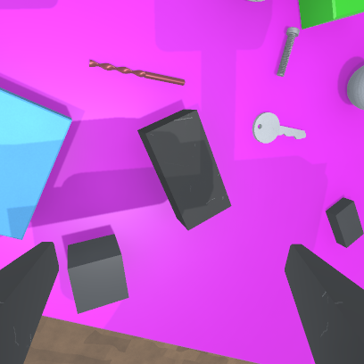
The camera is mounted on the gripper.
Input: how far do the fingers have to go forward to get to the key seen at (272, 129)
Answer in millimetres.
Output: Projected onto the approach axis, the distance from the fingertips to the key seen at (272, 129) comes to 125 mm.
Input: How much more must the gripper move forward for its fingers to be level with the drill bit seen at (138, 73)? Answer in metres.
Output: To be level with the drill bit seen at (138, 73), the gripper must still advance 0.099 m.
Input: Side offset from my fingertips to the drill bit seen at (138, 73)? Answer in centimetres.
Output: The sideways correction needed to align the end effector with the drill bit seen at (138, 73) is 2.3 cm left.
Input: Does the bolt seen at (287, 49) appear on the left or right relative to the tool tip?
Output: Horizontally, the bolt seen at (287, 49) is offset from the gripper to the right.
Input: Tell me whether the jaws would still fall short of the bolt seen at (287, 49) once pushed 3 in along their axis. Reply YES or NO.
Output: YES
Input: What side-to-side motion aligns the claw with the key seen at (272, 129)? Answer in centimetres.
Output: The sideways correction needed to align the end effector with the key seen at (272, 129) is 8.0 cm right.
